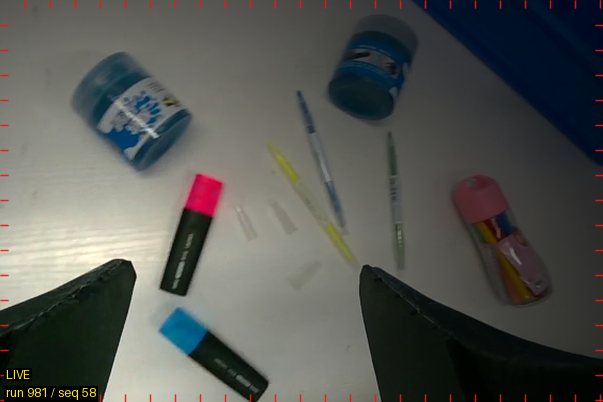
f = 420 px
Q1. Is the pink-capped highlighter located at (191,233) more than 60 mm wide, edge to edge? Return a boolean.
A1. False

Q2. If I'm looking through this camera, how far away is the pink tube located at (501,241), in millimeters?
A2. About 400 mm.

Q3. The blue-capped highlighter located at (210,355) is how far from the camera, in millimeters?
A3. 348 mm from the camera.

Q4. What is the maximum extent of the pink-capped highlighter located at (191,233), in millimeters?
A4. That's around 104 mm.

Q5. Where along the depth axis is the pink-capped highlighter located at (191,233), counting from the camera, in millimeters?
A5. 354 mm, roughly.

